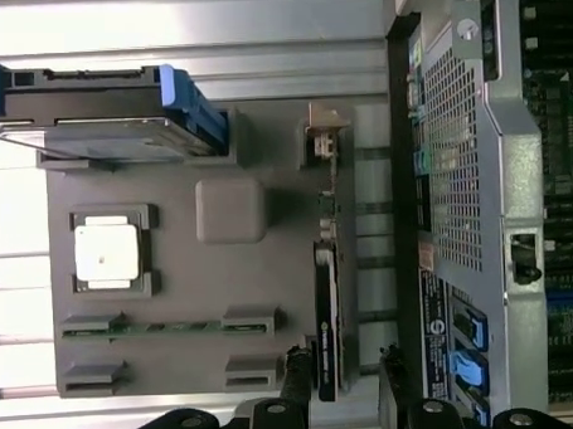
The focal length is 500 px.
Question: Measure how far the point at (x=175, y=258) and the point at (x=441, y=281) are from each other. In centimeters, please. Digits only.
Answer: 18.9

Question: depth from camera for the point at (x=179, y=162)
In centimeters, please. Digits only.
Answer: 35.7

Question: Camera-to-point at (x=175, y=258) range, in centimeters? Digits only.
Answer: 36.0

